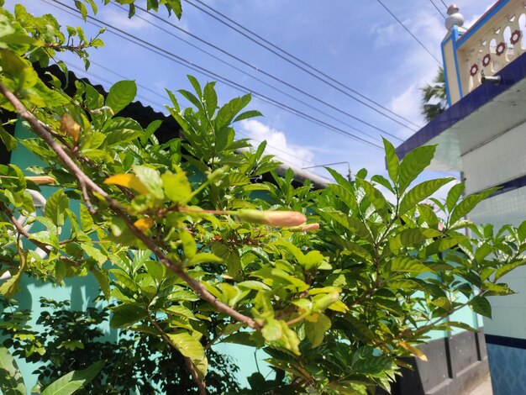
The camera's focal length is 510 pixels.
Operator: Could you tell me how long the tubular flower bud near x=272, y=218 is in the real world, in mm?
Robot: I'd guess 60 mm.
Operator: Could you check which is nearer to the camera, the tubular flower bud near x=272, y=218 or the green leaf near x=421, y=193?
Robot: It looks like the tubular flower bud is nearer.
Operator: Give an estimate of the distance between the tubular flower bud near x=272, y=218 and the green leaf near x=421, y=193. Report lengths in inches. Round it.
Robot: Close to 14 in.
